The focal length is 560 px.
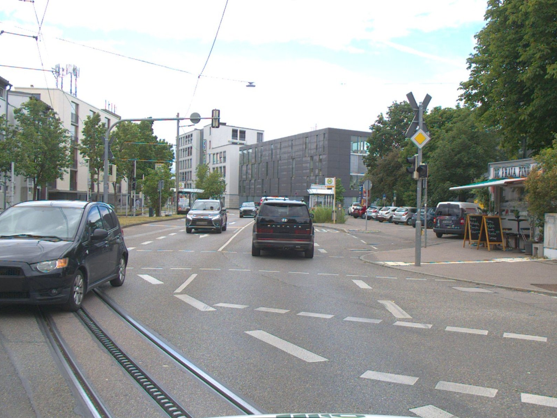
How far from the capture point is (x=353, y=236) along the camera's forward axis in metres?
28.9

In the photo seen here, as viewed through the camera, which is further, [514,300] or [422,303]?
[514,300]

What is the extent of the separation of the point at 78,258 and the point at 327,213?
3866 centimetres

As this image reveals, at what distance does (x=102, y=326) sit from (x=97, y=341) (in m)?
0.70

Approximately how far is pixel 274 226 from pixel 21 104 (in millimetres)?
47885

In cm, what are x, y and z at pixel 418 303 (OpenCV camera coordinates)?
(233, 149, 928)

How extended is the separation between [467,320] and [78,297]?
5.62 m

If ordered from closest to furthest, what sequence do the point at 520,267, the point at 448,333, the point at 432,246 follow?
the point at 448,333, the point at 520,267, the point at 432,246

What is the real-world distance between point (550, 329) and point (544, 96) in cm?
1771

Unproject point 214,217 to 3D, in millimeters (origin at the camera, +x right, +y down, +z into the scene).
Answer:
(-3235, 404, 28590)

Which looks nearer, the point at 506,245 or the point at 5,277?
the point at 5,277

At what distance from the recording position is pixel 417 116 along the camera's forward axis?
62932mm

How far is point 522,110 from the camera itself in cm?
2369

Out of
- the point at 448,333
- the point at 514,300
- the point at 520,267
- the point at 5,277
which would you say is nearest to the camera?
the point at 448,333

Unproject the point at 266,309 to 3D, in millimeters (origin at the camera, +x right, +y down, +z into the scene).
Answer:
(-179, 1445, 8461)

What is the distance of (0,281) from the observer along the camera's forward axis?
7792 millimetres

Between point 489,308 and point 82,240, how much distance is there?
6.48m

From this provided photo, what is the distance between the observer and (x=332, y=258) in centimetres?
1762

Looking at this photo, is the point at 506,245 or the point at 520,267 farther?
the point at 506,245

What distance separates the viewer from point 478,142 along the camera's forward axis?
43.8 m

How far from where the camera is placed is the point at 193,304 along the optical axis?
28.8ft

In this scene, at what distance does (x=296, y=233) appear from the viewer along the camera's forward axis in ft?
52.1

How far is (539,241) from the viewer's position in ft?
60.5
